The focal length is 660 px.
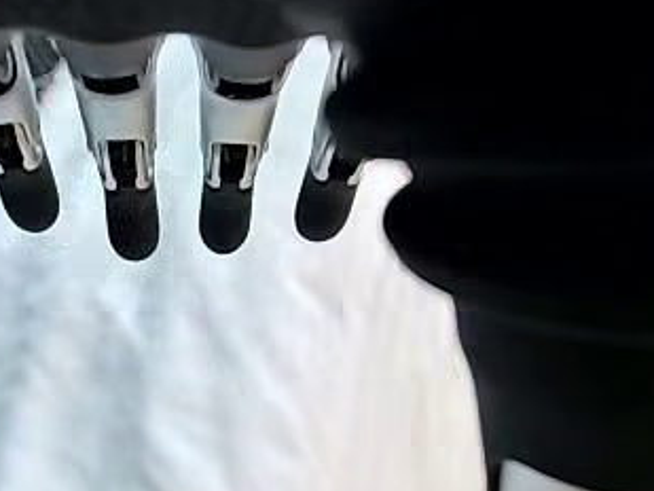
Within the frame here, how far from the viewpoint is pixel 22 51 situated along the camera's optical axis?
0.420 feet

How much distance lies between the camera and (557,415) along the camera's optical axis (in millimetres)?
66

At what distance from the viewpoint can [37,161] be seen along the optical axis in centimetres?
15.3

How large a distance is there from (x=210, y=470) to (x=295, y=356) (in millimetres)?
75

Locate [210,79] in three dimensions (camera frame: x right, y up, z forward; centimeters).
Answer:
(-2.6, 3.5, 15.2)

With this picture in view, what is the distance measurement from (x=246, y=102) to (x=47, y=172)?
51mm

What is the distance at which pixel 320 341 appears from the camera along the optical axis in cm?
33.3

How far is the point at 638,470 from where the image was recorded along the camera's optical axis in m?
0.064

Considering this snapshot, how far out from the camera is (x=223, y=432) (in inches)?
11.16

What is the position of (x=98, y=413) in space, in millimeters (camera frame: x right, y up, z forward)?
(-103, -75, 282)

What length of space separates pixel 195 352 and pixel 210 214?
0.140m

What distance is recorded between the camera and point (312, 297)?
349mm

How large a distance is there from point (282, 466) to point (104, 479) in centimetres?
7.9

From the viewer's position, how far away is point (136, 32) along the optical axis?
7.6cm

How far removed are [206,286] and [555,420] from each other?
28.4 centimetres

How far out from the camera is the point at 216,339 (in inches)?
12.46

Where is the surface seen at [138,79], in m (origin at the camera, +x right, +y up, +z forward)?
(-0.043, 0.037, 0.154)
